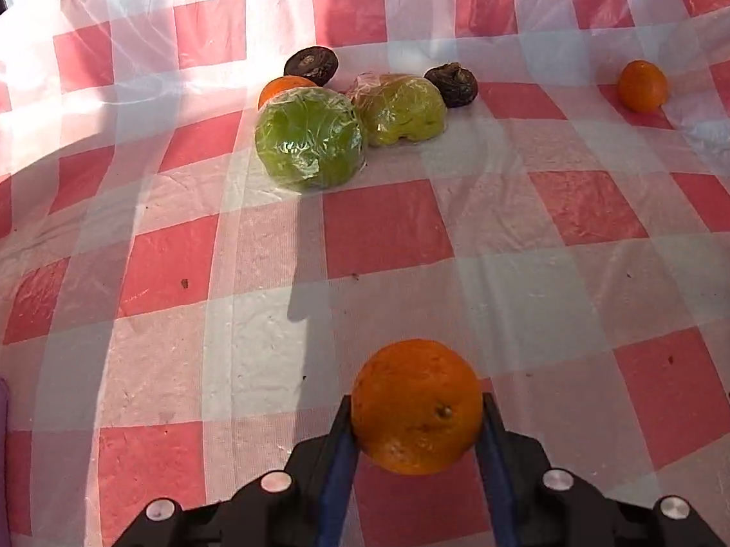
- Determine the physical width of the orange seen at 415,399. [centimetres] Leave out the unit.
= 3
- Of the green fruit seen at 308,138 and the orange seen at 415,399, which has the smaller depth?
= orange
